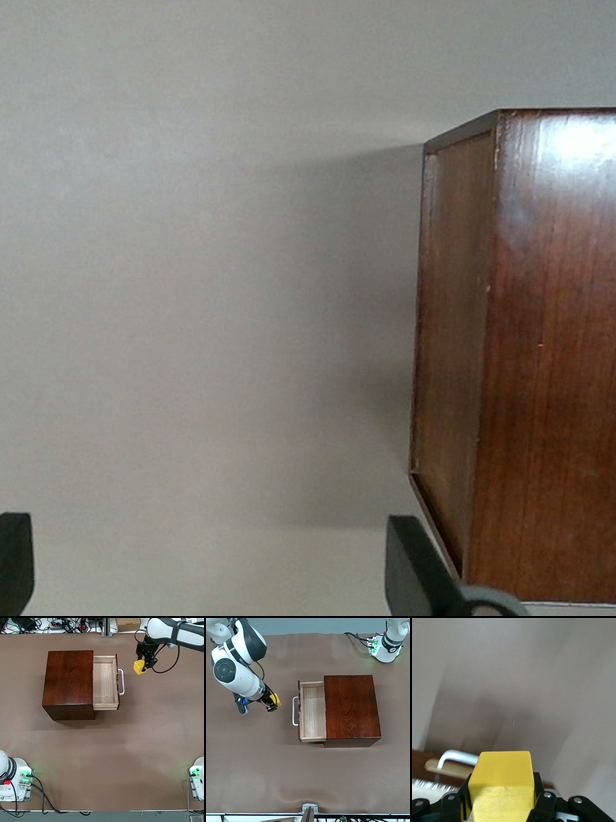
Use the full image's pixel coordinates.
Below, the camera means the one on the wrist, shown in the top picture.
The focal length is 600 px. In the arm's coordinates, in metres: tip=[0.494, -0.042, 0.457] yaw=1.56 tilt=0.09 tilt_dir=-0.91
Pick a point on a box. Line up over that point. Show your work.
Box: pixel (584, 346)
Spot straight below the gripper: (269, 315)
Error right in the picture ≈ 0.215 m
Error up in the picture ≈ 0.006 m (as if seen from straight overhead; perspective puts the point's pixel below the landing spot)
Picture right, in the arm's axes = (cos(yaw), sin(yaw)) = (cos(1.56), sin(1.56)) = (0.011, 1.000)
Picture up, in the arm's axes = (-sin(yaw), cos(yaw)) = (-1.000, 0.011)
Move = error right × picture right + error up × picture up = 0.215 × (0.011, 1.000) + 0.006 × (-1.000, 0.011) = (-0.004, 0.215) m
Goal = tip + move = (0.494, -0.042) + (-0.004, 0.215) = (0.490, 0.173) m
Length of the move = √((-0.004)² + 0.215²) = 0.215 m
Lined up before moving (within 0.02 m)? 0.215 ≥ 0.02, so no
